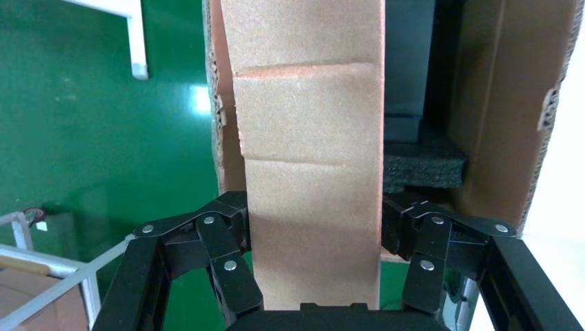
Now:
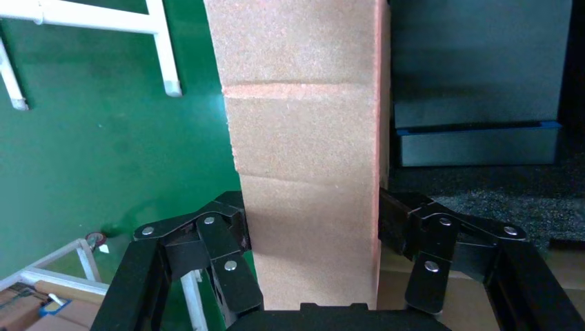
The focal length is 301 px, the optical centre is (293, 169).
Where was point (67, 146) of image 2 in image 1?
[14, 117]
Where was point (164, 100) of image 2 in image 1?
[129, 82]
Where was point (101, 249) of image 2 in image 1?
[38, 225]
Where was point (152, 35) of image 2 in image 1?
[125, 18]
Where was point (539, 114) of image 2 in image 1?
[413, 110]
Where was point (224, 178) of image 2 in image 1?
[180, 163]
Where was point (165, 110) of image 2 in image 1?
[129, 93]
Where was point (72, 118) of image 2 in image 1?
[24, 88]
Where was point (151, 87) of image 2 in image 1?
[117, 68]
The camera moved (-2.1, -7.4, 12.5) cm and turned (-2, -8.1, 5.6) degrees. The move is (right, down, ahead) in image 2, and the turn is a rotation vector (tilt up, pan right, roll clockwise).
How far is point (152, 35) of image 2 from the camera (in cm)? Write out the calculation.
Match in image 1: (125, 18)
Lens distortion: small
With the camera's turn undone = (125, 18) rotated by (2, 8.1, -5.6) degrees = (161, 30)
Parallax in x = 161 - 152 = 9 px, too small to triangulate
Depth ≈ 118.5 cm
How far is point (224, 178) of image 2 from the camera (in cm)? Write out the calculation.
Match in image 1: (180, 163)
Lens distortion: small
With the camera's turn undone = (180, 163) rotated by (2, 8.1, -5.6) degrees = (226, 162)
Parallax in y = 162 - 178 = -16 px
Pixels from centre = 162 - 169 = -7 px
Depth = (focal length × move down - pixels from centre × move ahead) / parallax = (301 × (-7.4) - (-7) × 12.5) / (-16) = (-2227.4 - (-87.5)) / (-16) = -2139.9 / (-16) = 133.7 cm
